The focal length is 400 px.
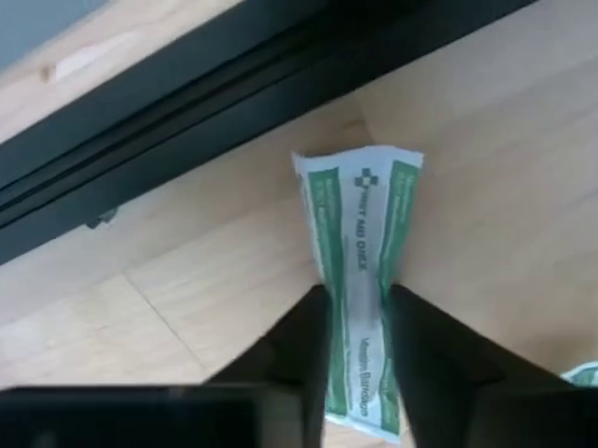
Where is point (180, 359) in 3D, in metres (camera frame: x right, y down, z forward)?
(-0.036, 0.041, 0.123)

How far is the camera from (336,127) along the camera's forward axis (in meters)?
0.09

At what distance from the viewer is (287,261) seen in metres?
0.10

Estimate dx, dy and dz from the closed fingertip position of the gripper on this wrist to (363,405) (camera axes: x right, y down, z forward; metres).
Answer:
(0.003, 0.031, 0.003)

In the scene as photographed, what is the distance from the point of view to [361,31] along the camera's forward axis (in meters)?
0.07

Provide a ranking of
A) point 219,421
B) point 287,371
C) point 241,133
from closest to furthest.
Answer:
point 219,421, point 287,371, point 241,133

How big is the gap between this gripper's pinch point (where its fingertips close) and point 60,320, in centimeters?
8.5

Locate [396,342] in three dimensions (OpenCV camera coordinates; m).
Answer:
(0.023, 0.027, 0.091)

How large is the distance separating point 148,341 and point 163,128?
0.07 metres

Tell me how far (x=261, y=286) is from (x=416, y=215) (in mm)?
44

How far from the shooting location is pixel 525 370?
2.36 inches

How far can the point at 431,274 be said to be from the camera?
102 mm

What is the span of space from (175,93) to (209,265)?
0.04 meters

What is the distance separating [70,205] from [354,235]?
6.6cm

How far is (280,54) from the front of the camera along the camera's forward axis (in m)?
0.08

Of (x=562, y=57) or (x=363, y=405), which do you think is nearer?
(x=562, y=57)

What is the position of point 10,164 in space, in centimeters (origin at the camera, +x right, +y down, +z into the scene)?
(-6.3, -1.3, 9.1)

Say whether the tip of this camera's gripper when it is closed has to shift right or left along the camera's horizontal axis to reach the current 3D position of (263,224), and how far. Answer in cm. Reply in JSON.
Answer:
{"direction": "left", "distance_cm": 2.4}

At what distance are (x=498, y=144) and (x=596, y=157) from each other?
22mm

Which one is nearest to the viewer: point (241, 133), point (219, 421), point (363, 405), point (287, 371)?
point (219, 421)

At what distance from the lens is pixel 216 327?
11.6 centimetres

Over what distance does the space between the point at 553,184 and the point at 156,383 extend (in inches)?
4.91

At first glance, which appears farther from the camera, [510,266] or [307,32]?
[510,266]

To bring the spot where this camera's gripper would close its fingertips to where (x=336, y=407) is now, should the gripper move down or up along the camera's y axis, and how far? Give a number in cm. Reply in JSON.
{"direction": "down", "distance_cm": 3.1}

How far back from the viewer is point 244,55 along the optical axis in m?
0.08

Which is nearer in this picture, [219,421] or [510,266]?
[219,421]

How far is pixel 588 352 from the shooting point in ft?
0.36
